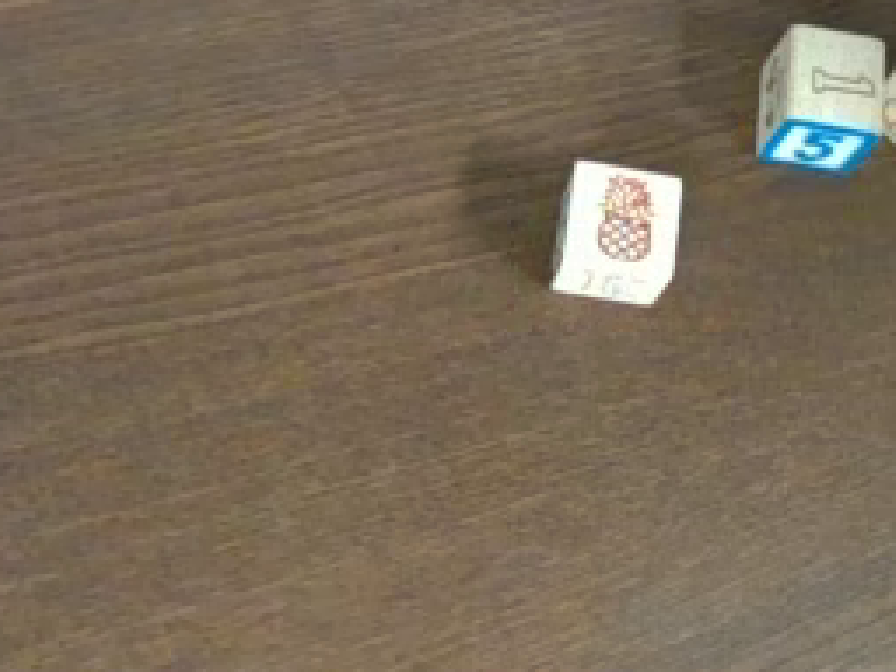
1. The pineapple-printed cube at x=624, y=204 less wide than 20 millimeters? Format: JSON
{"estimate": false}
